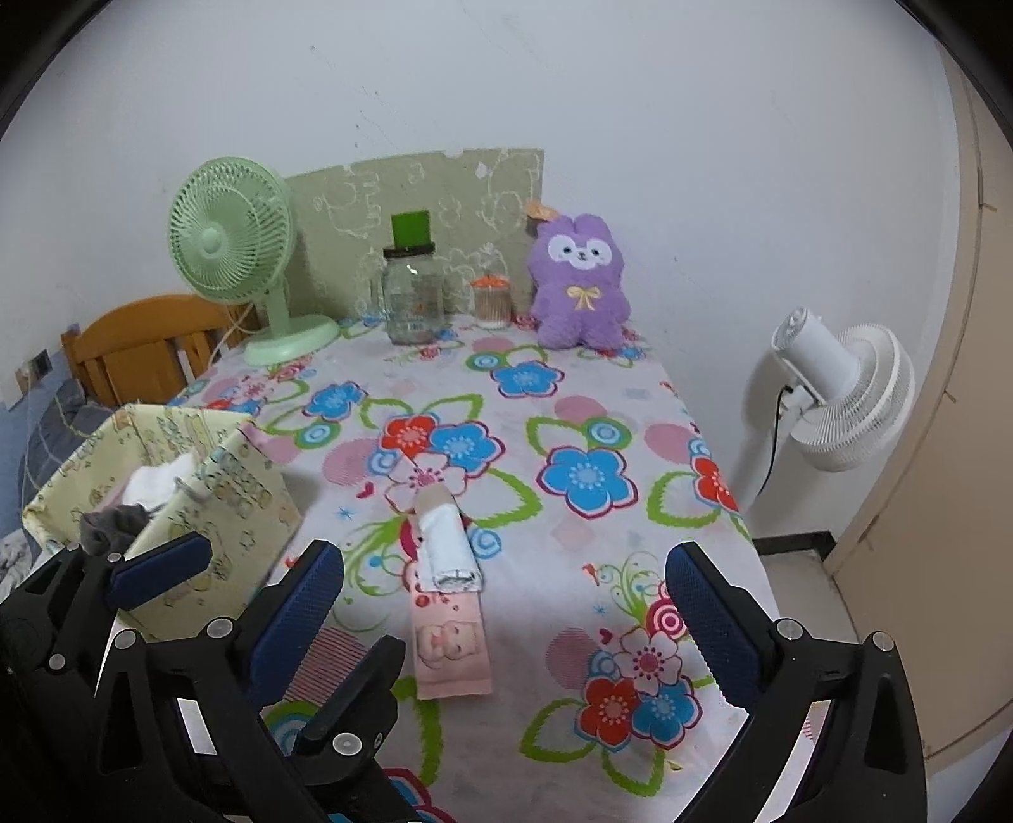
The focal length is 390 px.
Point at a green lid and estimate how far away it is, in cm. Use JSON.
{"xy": [411, 230], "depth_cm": 45.0}
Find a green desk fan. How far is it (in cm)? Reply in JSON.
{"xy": [235, 241], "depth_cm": 36.4}
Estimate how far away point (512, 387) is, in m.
0.431
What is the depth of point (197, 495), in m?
0.162
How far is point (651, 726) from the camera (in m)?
0.149
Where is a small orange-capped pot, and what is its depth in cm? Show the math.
Pixel: (491, 301)
Edge pixels: (473, 303), (511, 299)
Span in pixels = √((511 - 473)² + (303 - 299)²) = 38 px
Actual span ≈ 5.8 cm
Depth = focal length × actual span / span in pixels = 390 × 5.8 / 38 = 59.5 cm
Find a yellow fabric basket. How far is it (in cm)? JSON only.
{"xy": [254, 488], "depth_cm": 21.1}
